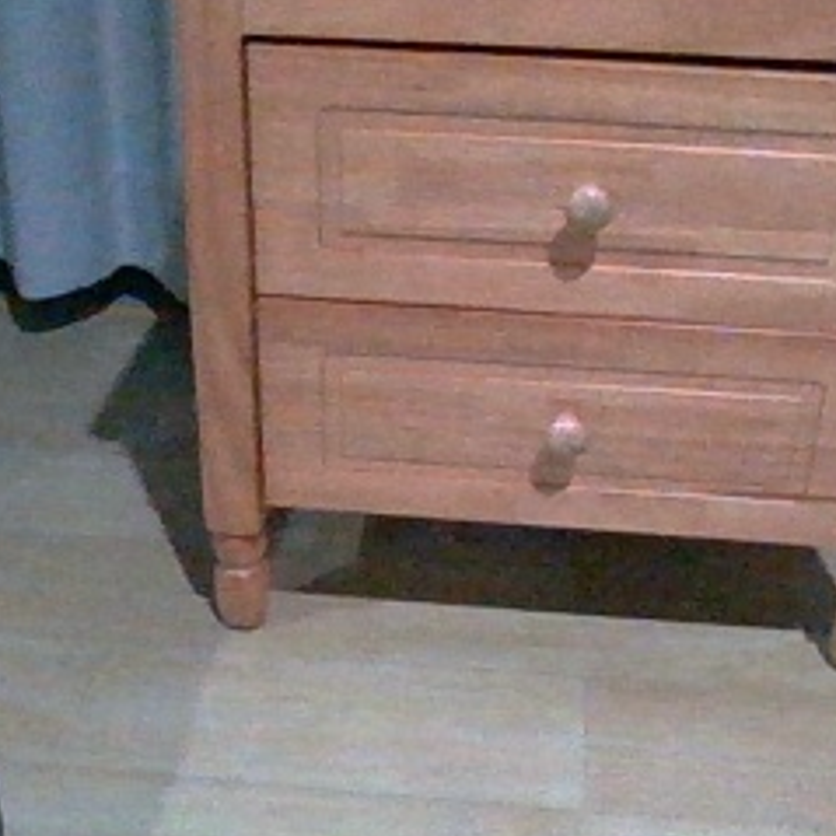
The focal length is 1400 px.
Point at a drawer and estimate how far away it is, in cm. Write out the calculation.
Location: (680, 194)
Edges: (589, 314), (604, 62)
Apparent span = √((604 − 589)² + (314 − 62)²) = 252 px
Actual span ≈ 13.3 cm
Distance = focal length × actual span ÷ apparent span = 1400 × 13.3 ÷ 252 = 73.9 cm
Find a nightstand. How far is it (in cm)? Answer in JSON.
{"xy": [610, 110], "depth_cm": 71.6}
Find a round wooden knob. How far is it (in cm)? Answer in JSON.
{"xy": [585, 211], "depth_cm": 73.9}
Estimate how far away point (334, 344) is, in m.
0.795
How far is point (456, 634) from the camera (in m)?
0.948
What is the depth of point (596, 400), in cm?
79.7
